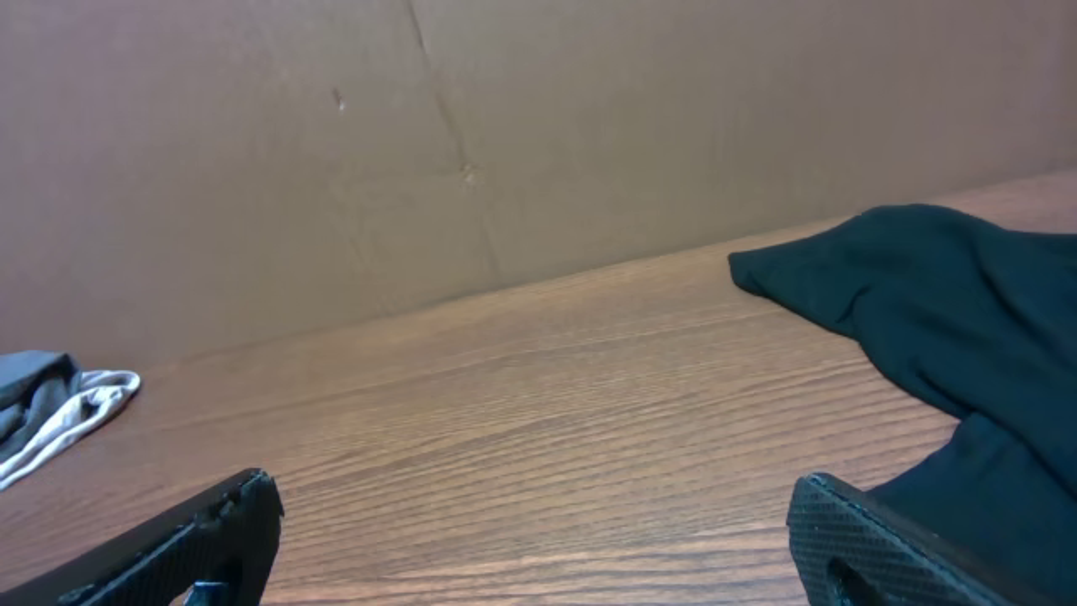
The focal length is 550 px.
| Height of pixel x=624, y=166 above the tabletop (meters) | 0.11 |
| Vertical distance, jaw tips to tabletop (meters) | 0.19 |
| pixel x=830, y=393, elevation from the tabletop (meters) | 0.00 |
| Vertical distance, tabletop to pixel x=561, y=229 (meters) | 0.05 |
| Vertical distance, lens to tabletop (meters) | 0.26 |
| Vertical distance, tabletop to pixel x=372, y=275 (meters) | 0.05 |
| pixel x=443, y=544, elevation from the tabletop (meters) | 0.00 |
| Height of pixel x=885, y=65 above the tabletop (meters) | 0.14 |
